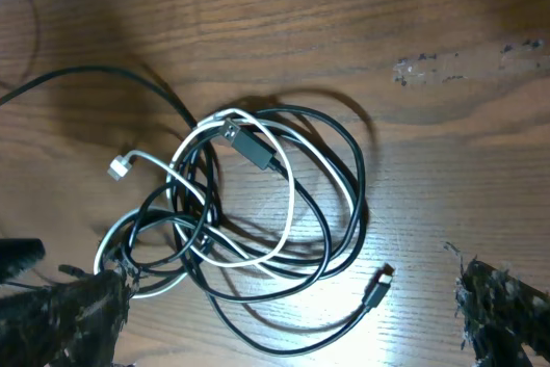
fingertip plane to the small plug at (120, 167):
17.8 centimetres
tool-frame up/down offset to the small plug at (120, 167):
3.4 centimetres down
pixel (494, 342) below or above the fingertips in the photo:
below
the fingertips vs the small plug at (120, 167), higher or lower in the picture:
lower
